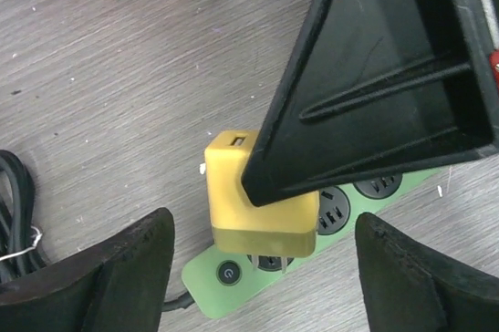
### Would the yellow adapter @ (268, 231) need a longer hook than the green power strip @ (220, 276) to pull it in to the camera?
no

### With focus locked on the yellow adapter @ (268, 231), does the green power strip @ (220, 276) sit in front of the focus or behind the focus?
behind the focus

